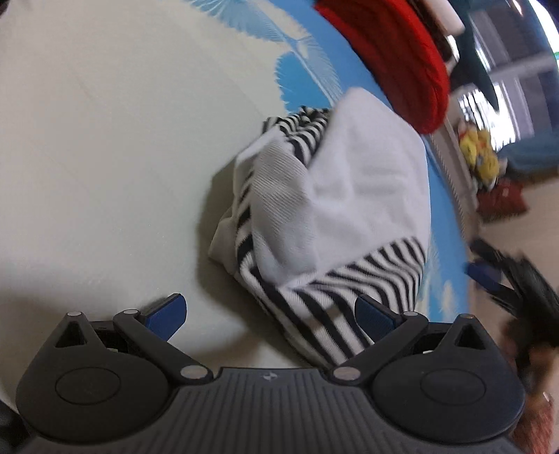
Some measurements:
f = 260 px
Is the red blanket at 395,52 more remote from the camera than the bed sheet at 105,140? yes
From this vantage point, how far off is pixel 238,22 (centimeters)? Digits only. 28.8
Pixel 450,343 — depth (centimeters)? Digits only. 6.5
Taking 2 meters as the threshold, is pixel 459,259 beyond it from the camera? no
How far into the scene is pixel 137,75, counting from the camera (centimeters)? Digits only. 17.6
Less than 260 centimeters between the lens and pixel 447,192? yes
